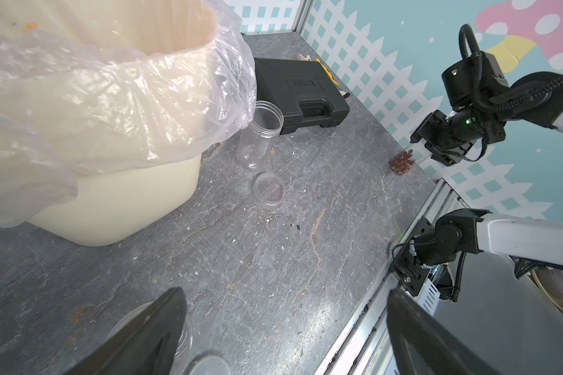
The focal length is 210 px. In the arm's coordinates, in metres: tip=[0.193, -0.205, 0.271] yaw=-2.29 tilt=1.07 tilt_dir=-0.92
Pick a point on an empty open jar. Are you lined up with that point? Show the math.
Empty open jar: at (261, 139)
Spot straight below the gripper: (222, 316)
Offset right in the image ≈ 0.016 m
Offset up in the image ≈ 0.240 m
Image right, in the arm's axes = (cos(yaw), sin(yaw)) = (cos(-2.29), sin(-2.29)) = (-0.659, -0.752)
Image up, in the arm's axes = (-sin(yaw), cos(yaw)) = (0.752, -0.659)
Move = offset right × image right + offset up × image up = 0.016 × (-0.659, -0.752) + 0.240 × (0.752, -0.659) = (0.170, -0.170) m
New position = tip + move = (0.193, -0.205) + (0.170, -0.170) = (0.363, -0.375) m
Length of the move = √(0.170² + (-0.170)²) = 0.240 m
Lined up (within 0.02 m)? 0.240 ≥ 0.02, so no
